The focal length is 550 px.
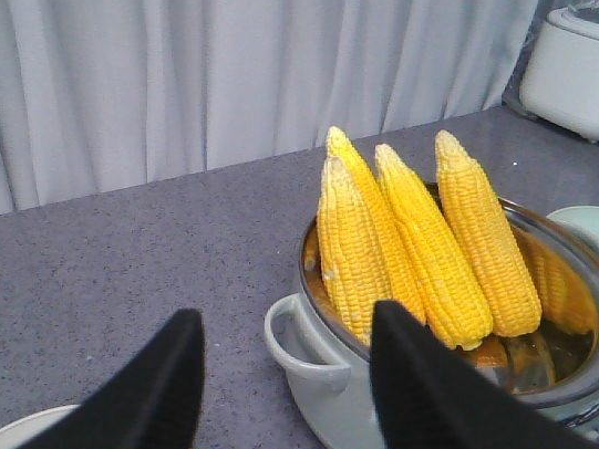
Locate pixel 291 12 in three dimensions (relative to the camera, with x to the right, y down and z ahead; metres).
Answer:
(-0.010, -0.278, 0.712)

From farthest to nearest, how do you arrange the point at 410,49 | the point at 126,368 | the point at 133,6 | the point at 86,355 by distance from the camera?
the point at 410,49 > the point at 133,6 > the point at 86,355 > the point at 126,368

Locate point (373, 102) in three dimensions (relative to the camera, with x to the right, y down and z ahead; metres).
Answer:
(0.118, -0.195, 0.873)

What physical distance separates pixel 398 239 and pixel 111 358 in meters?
0.278

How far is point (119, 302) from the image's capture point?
1.833 ft

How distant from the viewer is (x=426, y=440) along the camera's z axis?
0.316 ft

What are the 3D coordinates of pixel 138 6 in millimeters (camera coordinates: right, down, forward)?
(-177, -241, 596)

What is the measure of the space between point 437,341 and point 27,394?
0.459 metres

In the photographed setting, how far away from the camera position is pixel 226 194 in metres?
0.732

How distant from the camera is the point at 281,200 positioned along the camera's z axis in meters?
0.729

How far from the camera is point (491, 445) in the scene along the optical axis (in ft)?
0.232

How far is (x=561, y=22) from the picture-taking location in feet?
2.890

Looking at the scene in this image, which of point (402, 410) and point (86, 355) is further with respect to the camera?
point (86, 355)

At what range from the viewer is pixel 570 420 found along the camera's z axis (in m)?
0.345

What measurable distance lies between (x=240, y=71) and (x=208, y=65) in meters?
0.042

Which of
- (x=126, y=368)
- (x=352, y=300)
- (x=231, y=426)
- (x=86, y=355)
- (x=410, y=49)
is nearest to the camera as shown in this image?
(x=126, y=368)

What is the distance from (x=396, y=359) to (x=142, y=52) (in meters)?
0.601

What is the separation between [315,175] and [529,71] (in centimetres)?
44.7

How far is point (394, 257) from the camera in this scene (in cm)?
44.3

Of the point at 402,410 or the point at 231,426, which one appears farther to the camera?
the point at 231,426

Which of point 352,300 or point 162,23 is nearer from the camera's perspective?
point 352,300

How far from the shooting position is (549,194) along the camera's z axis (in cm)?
79.3

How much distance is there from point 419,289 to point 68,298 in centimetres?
34.9
